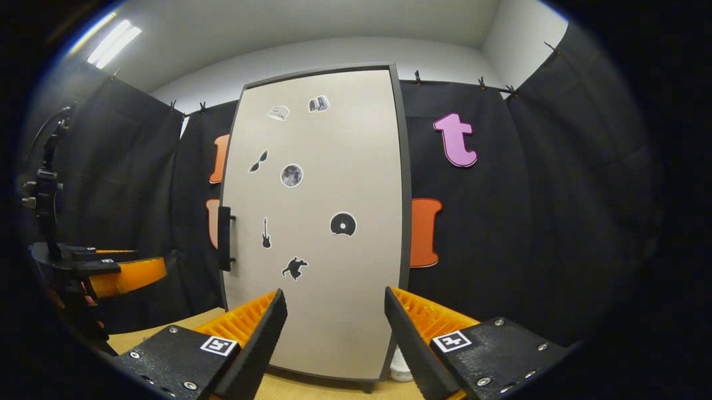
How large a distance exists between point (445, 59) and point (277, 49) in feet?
4.495

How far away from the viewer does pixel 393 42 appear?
1202 millimetres

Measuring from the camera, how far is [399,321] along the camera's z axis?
10.3cm

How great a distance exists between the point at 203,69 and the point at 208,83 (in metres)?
0.295

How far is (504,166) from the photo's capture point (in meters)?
0.725

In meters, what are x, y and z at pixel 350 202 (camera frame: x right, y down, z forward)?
(-0.008, 0.004, 0.333)

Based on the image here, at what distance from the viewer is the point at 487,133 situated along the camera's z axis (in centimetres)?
81.9

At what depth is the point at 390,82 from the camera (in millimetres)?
354

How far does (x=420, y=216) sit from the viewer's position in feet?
2.658

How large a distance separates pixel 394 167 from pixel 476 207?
0.689m

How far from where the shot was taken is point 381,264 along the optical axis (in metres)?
0.317

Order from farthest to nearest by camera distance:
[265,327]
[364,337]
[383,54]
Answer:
[383,54]
[364,337]
[265,327]

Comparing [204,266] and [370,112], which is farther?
[204,266]

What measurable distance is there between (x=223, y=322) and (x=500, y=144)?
1.022 m

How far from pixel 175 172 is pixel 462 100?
146.6cm

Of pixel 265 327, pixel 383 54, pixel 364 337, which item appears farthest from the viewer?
pixel 383 54

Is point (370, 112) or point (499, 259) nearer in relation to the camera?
point (370, 112)

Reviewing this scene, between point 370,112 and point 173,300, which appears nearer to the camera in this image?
point 370,112

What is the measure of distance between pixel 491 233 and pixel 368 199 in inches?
28.05

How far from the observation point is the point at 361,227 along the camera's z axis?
32.8 centimetres

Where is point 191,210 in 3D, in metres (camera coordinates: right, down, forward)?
(-0.711, 0.058, 0.732)

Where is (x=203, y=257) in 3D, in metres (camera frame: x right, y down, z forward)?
(-0.671, 0.304, 0.749)

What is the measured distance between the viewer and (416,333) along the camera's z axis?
0.268 feet
